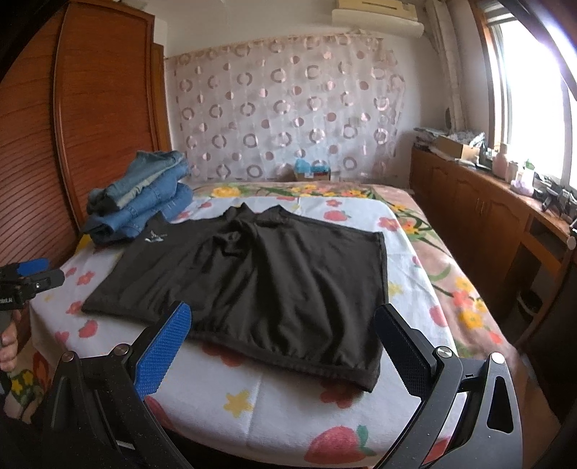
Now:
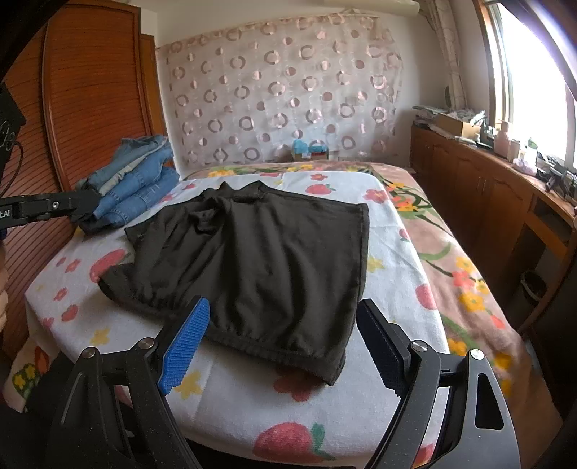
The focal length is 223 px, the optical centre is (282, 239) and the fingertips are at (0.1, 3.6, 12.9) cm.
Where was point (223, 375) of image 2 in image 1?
[272, 392]
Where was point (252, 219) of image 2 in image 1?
[278, 244]
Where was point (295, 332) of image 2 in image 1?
[339, 350]
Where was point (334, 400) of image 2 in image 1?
[373, 406]
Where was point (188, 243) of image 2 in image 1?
[217, 266]
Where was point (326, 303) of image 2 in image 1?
[359, 325]
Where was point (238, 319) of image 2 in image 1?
[284, 341]
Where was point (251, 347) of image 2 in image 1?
[298, 365]
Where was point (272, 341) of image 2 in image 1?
[317, 359]
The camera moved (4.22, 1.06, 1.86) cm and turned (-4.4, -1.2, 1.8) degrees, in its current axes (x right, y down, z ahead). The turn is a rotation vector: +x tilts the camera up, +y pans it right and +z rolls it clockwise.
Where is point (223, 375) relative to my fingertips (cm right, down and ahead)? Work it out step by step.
In image 1: (272, 392)
Lens distortion: too large to triangulate
Estimated depth ≈ 13.5 cm
Right of the camera ≈ -4.3 cm
Down from the camera ≈ 9.9 cm
Offset = (right, down, depth) - fingertips = (-4.3, 9.9, 13.5) - (0.1, 3.6, 12.9) = (-4.4, 6.3, 0.6) cm
If I closed now, would that point be between the fingertips? no
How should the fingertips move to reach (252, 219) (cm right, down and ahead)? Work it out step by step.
In image 1: (278, 244)
Lens distortion: small
With the camera's turn undone = (278, 244) rotated by (4.4, 1.2, -1.8) degrees = (283, 227)
Parallax in x = 283 - 252 = 31 px
Pixels from centre = 283 - 282 = 1 px
Depth = (focal length × move right - pixels from centre × move ahead) / parallax = (223 × 4.22 - 1 × 1.86) / 31 = (941.06 - 1.86) / 31 = 939.2 / 31 = 30.3 cm
Right of the camera = (x - centre x) × depth / focal length = (252 - 282) × 30.3 / 223 = -4.1 cm
Down from the camera = (y - centre y) × depth / focal length = (219 - 239) × 30.3 / 223 = -2.7 cm
Offset = (right, down, depth) - fingertips = (-4.1, -2.7, 30.3) - (0.1, 3.6, 12.9) = (-4.2, -6.3, 17.4) cm
If I closed now, would that point be between the fingertips? no
